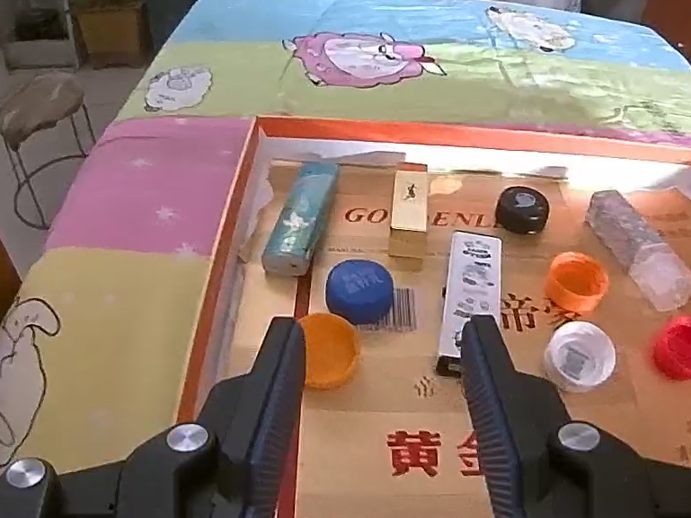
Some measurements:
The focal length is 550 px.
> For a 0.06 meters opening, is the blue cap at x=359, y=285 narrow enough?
Yes
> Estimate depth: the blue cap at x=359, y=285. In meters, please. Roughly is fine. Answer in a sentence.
The distance from the camera to the blue cap at x=359, y=285 is 0.24 meters.
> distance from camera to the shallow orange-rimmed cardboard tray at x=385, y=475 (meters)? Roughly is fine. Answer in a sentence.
From the viewpoint of this photo, the shallow orange-rimmed cardboard tray at x=385, y=475 is 0.19 meters away.
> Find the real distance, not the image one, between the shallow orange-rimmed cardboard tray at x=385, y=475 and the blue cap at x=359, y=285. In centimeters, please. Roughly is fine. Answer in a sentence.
The direct distance between the shallow orange-rimmed cardboard tray at x=385, y=475 and the blue cap at x=359, y=285 works out to 8 centimeters.
